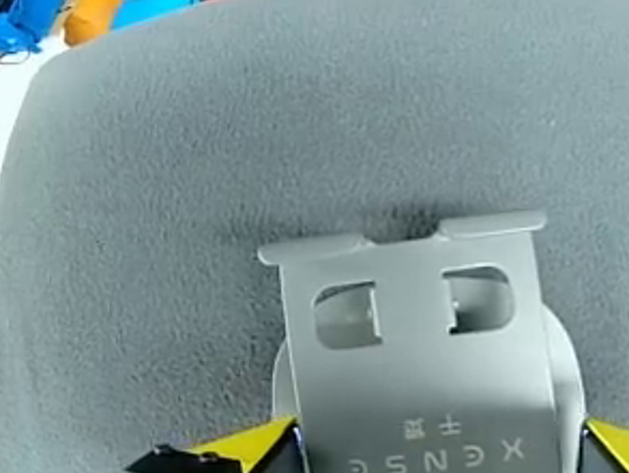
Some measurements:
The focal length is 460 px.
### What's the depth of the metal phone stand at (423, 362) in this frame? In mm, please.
Its depth is about 93 millimeters.

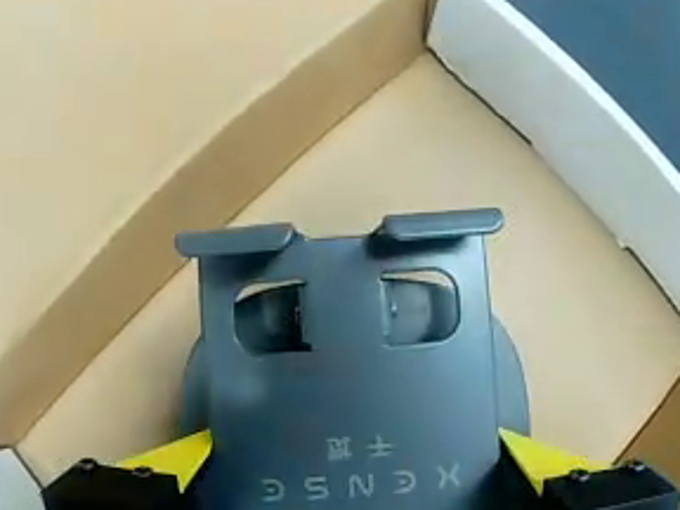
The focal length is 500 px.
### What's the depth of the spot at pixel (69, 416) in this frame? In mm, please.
Its depth is about 128 millimeters.

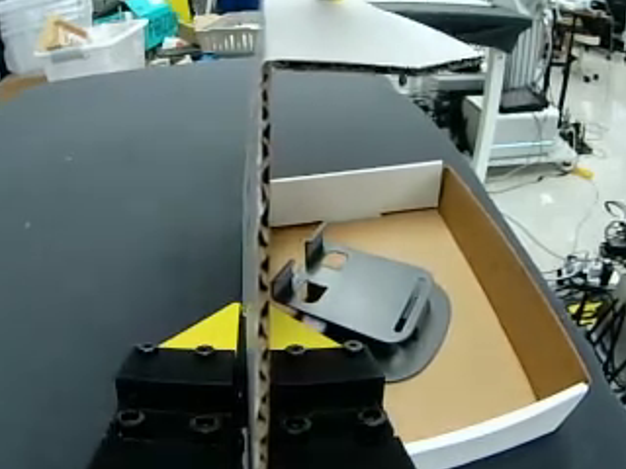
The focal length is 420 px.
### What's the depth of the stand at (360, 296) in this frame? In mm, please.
Its depth is about 227 millimeters.

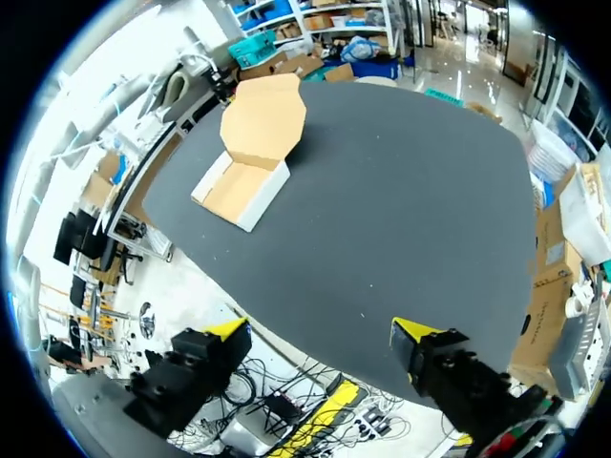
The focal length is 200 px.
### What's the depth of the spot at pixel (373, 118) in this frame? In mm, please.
Its depth is about 403 millimeters.

